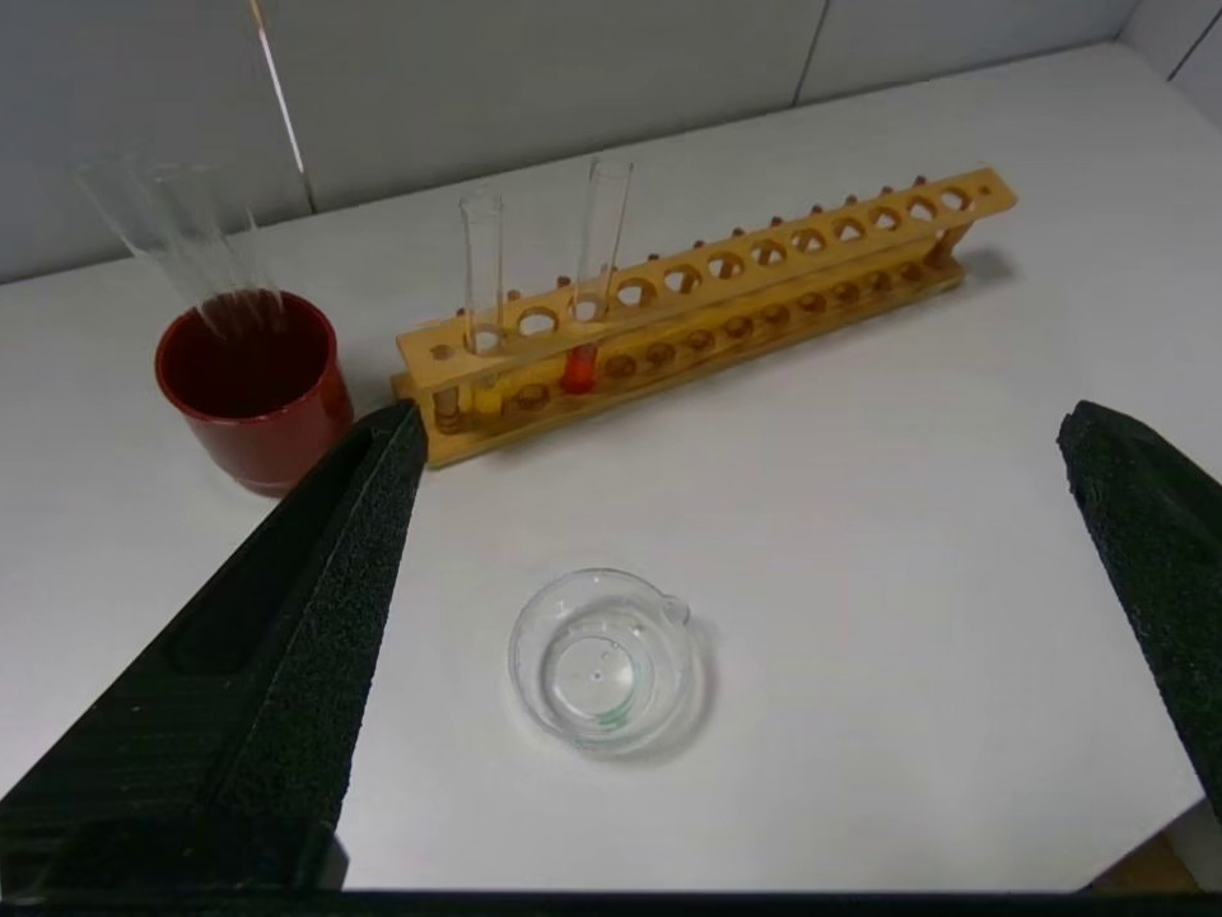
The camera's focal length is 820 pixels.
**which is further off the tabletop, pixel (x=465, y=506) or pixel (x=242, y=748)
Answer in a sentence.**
Pixel (x=242, y=748) is higher.

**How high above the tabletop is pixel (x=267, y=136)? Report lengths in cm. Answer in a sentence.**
It's 6.4cm up.

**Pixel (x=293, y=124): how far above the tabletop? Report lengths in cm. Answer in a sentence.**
It's 7.0cm up.

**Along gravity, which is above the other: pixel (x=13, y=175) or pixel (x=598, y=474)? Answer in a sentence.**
It's pixel (x=13, y=175).

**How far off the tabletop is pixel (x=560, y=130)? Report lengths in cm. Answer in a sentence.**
It's 2.3cm up.

